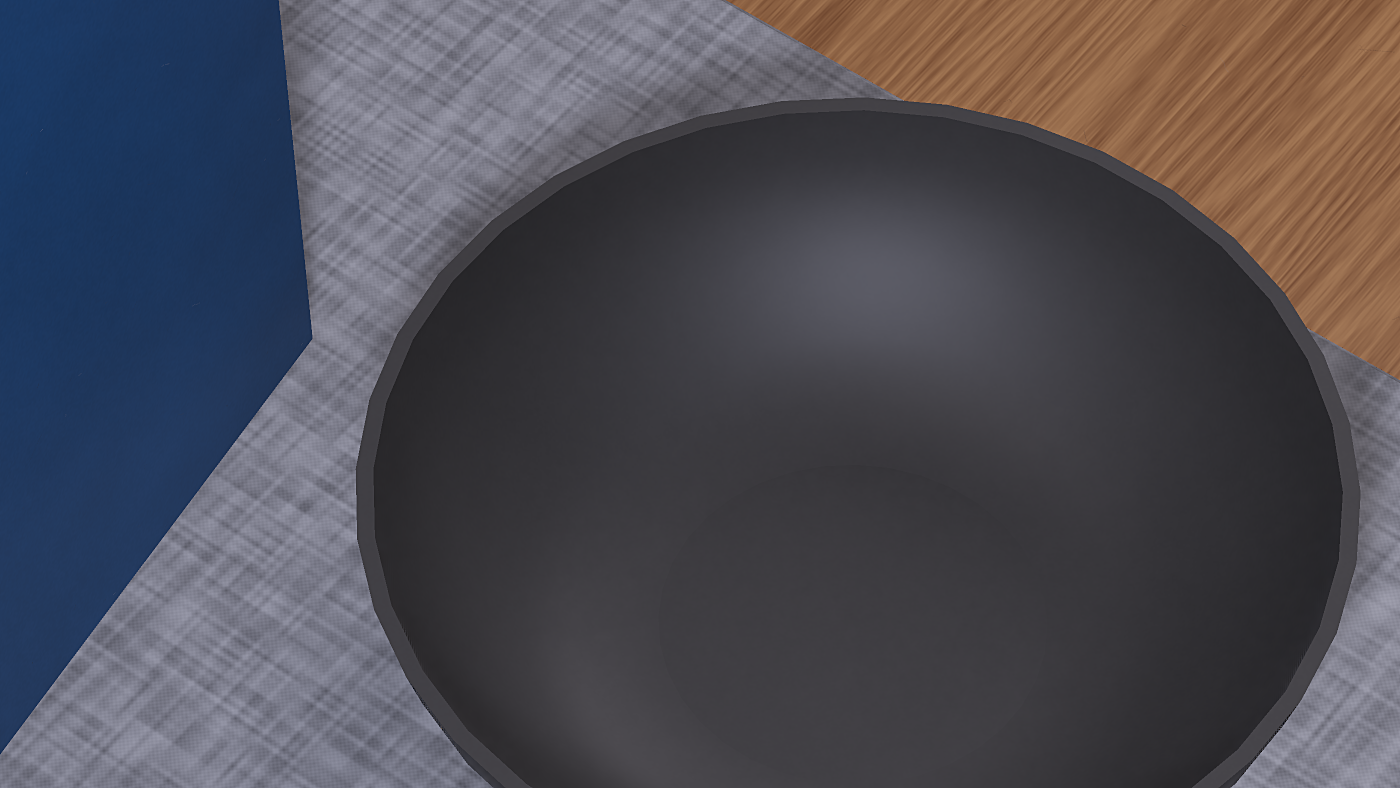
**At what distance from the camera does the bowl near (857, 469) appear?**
97.2 centimetres

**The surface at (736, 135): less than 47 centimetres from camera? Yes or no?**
No

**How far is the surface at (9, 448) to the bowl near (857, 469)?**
16.2 centimetres

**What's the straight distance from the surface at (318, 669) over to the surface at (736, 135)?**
12.1 centimetres

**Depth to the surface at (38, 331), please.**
88.6 centimetres

